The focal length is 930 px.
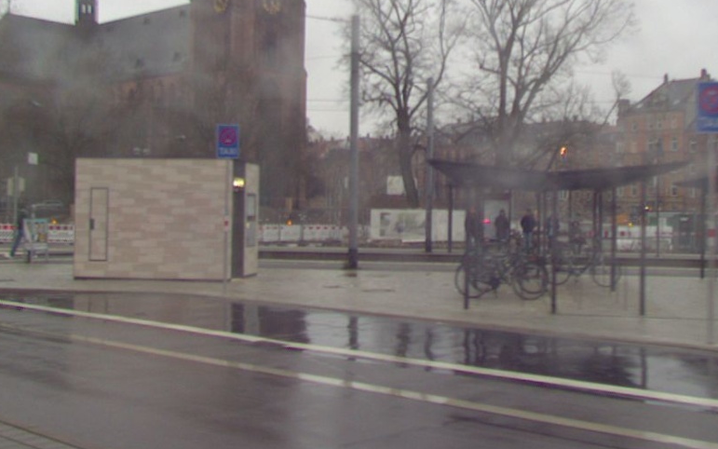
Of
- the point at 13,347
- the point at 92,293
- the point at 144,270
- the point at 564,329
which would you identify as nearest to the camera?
the point at 13,347

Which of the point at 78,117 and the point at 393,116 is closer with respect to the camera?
the point at 393,116

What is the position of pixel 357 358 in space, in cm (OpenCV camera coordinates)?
(-3, 362, 2617)

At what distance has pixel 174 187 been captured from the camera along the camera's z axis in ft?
71.3

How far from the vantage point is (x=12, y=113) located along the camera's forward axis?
66.4 m

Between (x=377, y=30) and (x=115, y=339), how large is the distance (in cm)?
4697

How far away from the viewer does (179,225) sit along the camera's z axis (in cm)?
2171

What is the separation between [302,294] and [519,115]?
47.0 m

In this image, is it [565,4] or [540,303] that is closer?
[540,303]

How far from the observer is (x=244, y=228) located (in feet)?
75.4

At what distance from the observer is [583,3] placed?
201 feet

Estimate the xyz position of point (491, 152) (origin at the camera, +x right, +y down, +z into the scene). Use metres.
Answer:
(9.60, -5.10, 66.41)

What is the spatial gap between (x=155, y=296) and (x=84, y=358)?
2.17 meters

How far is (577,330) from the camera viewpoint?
43.1ft

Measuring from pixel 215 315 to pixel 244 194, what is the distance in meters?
3.13

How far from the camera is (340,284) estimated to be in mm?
22753

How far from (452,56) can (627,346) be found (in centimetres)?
5552

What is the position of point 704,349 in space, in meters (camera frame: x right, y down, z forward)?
(4.12, 1.45, 10.93)

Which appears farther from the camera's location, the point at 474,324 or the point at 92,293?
the point at 92,293

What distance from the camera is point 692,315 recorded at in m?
15.9

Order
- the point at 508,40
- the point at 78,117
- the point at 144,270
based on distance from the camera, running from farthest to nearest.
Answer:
the point at 78,117
the point at 508,40
the point at 144,270

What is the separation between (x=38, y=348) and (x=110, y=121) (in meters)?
63.6

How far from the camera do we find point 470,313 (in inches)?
613
